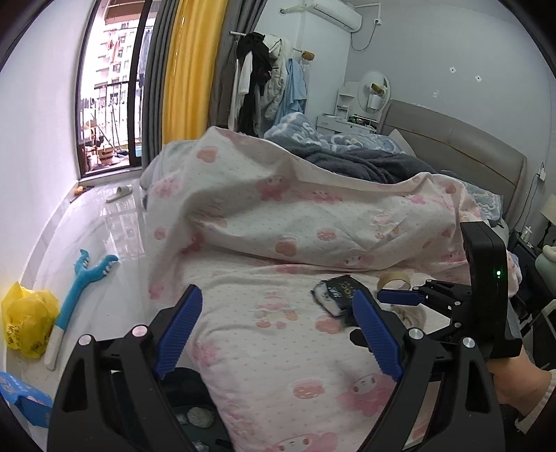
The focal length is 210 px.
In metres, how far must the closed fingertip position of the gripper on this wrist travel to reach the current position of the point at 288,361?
0.115

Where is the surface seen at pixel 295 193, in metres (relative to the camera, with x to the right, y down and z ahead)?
(0.032, -0.062, 0.352)

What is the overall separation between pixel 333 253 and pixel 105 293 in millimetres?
883

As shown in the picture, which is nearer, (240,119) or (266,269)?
(266,269)

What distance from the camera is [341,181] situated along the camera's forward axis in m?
0.330

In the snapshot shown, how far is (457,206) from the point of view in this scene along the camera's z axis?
1.096 feet

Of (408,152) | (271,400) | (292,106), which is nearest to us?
(271,400)

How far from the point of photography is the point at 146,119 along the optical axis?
4.295ft

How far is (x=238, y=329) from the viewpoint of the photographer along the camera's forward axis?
0.733 ft

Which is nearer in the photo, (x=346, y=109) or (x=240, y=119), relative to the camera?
(x=240, y=119)

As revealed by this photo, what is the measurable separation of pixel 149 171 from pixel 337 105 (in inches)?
90.70

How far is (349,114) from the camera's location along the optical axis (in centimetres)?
217.8

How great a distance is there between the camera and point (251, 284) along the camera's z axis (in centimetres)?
27.6

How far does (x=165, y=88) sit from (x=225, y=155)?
1.603m

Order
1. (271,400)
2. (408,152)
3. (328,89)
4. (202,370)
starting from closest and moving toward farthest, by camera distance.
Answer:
(271,400) → (202,370) → (408,152) → (328,89)

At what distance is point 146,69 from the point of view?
106.2cm

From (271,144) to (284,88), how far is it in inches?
70.99

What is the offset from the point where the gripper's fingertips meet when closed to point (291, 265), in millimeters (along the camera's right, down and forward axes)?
(22, 16, 177)

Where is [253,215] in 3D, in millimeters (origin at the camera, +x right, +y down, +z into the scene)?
(-35, -23, 323)

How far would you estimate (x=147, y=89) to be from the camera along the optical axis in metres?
1.170

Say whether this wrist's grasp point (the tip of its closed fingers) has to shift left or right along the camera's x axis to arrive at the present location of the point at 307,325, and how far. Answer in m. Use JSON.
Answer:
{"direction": "right", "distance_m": 0.036}

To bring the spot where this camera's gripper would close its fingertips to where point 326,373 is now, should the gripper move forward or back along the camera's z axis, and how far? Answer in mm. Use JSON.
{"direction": "forward", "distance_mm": 45}

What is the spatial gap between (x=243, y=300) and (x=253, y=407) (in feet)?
0.435

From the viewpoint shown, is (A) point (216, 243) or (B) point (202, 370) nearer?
(B) point (202, 370)

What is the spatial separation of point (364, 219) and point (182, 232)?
11.08 inches

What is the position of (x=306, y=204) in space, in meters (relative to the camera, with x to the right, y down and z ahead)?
(0.047, -0.041, 0.335)

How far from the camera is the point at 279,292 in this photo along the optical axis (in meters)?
0.267
